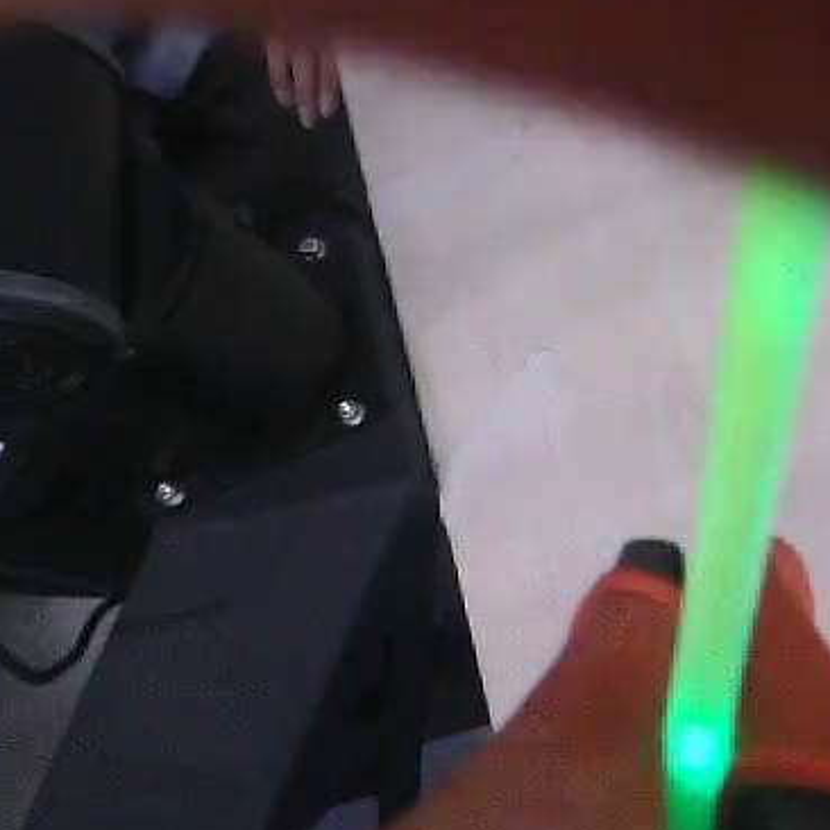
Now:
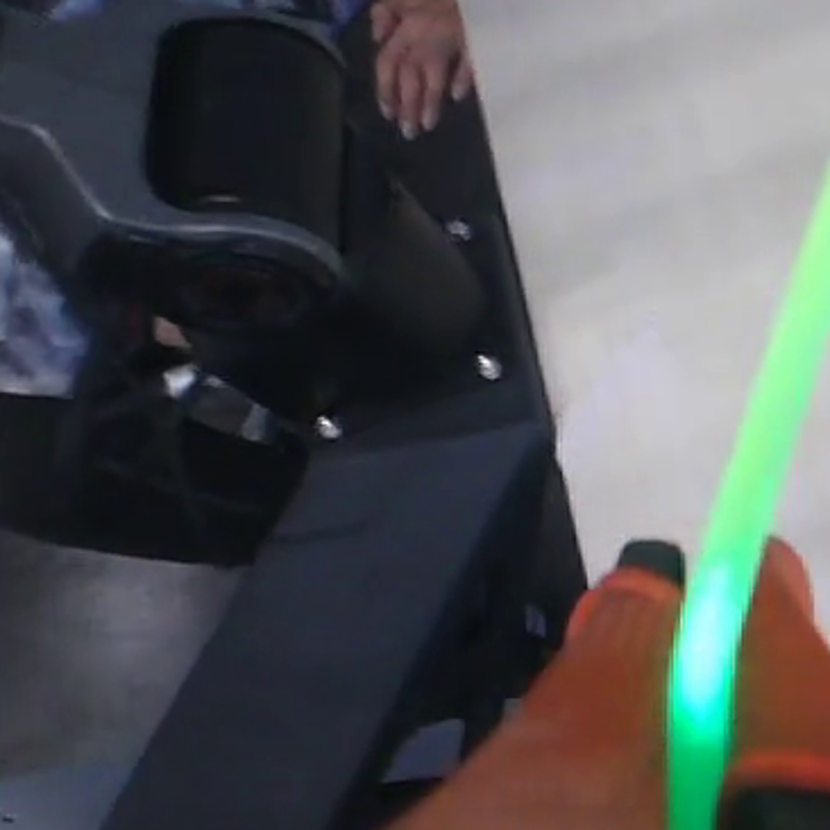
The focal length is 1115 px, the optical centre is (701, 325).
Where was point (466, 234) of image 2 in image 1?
[320, 251]
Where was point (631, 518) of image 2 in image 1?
[527, 579]
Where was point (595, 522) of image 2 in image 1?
[487, 586]
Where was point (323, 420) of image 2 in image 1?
[164, 487]
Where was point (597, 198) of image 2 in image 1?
[480, 201]
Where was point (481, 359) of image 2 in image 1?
[343, 406]
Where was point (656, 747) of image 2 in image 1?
on the gripper
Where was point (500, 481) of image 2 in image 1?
[374, 545]
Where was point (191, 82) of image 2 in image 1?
out of view
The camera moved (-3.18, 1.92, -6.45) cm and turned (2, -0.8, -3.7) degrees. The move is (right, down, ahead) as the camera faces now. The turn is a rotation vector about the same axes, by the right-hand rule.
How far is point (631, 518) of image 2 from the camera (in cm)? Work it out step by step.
Same point in image 1: (527, 579)
Lens distortion: small
Corrected for the turn = (527, 579) rotated by (-2, 0.8, 3.7) degrees = (524, 608)
Disparity in x = 524 - 631 = -107 px
Pixels from centre = 524 - 701 = -177 px
Depth = (focal length × move right - pixels from centre × move ahead) / disparity = (1115 × (-3.18) - (-177) × (-6.45)) / (-107) = (-3545.7 - 1141.65) / (-107) = -4687.35 / (-107) = 43.8 cm
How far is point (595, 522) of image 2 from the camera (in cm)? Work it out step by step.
Same point in image 1: (487, 586)
Lens distortion: small
Corrected for the turn = (487, 586) rotated by (-2, 0.8, 3.7) degrees = (484, 613)
Disparity in x = 484 - 595 = -111 px
Pixels from centre = 484 - 701 = -217 px
Depth = (focal length × move right - pixels from centre × move ahead) / disparity = (1115 × (-3.18) - (-217) × (-6.45)) / (-111) = (-3545.7 - 1399.65) / (-111) = -4945.35 / (-111) = 44.6 cm
